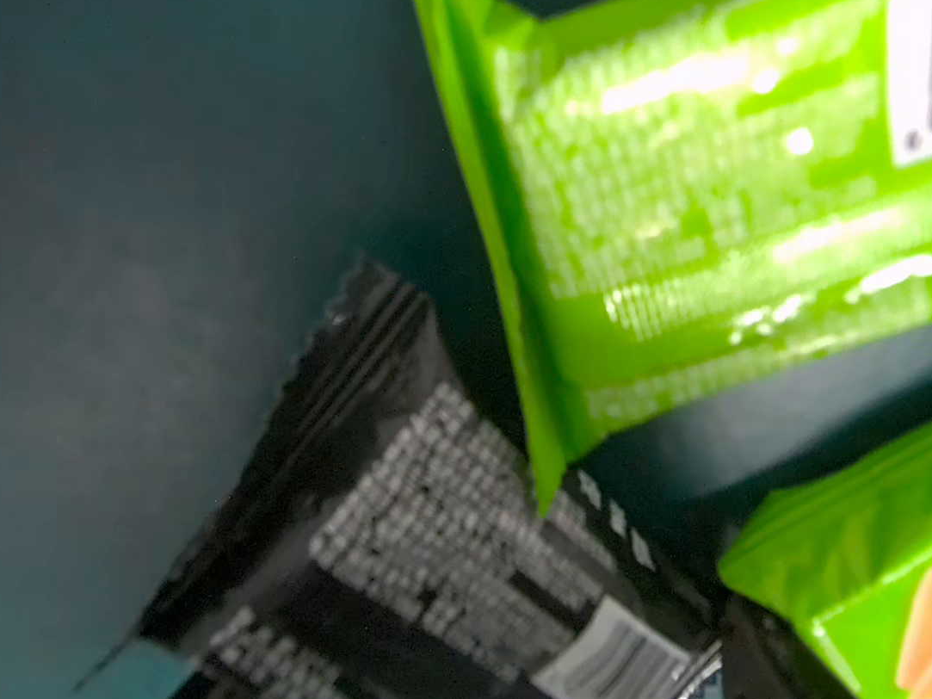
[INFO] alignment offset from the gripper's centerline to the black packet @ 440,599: Left by 0.009 m, up by 0.026 m
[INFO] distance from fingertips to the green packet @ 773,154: 0.079 m
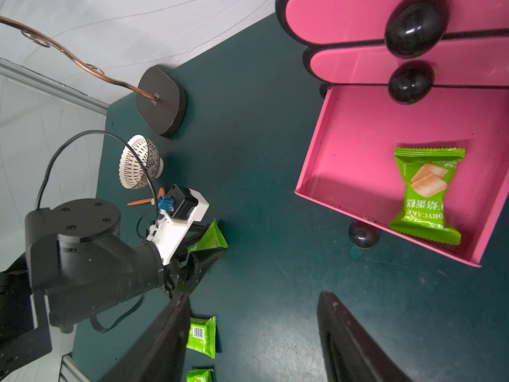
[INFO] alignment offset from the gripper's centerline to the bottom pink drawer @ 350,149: Right by 0.127 m, up by 0.006 m
